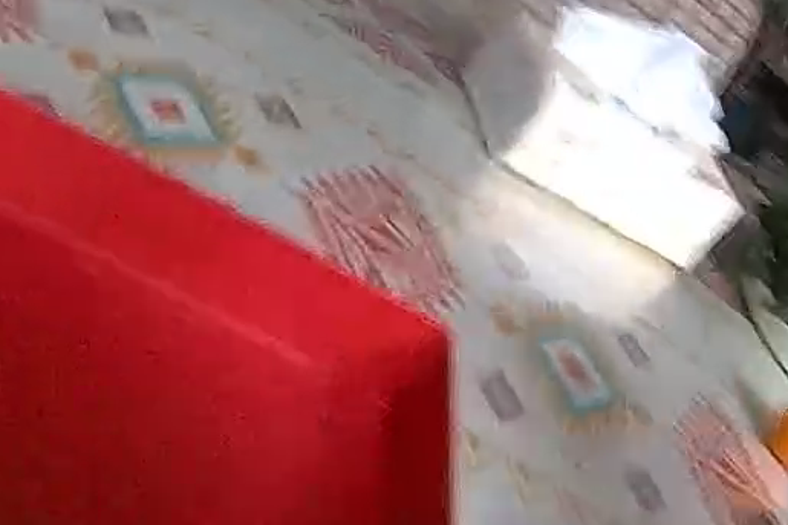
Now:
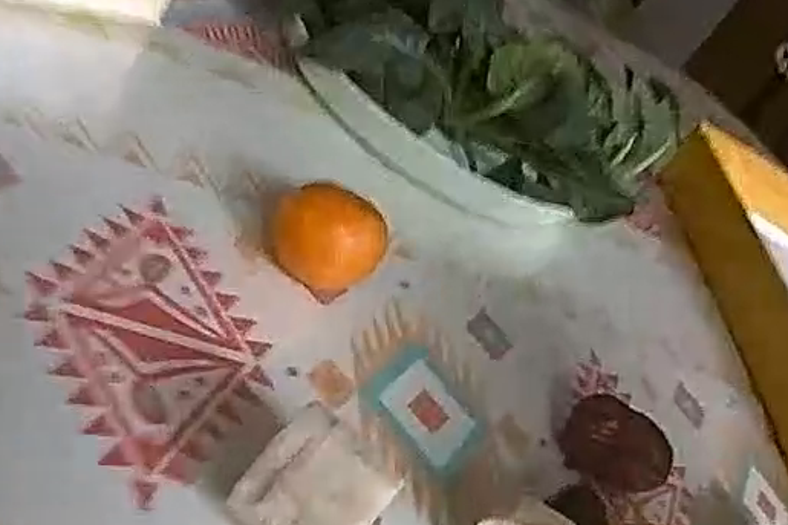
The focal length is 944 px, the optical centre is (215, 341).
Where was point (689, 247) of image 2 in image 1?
out of view
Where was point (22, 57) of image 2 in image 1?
[622, 270]
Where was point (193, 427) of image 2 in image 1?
out of view
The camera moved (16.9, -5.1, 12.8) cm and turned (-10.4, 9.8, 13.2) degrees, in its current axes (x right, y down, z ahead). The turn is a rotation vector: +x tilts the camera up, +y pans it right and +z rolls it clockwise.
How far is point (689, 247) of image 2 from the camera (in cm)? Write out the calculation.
Same point in image 1: out of view, so can't triangulate
Depth ≈ 46.5 cm
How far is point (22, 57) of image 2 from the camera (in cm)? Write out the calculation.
Same point in image 1: (622, 270)
Lens distortion: too large to triangulate
Depth ≈ 31.0 cm
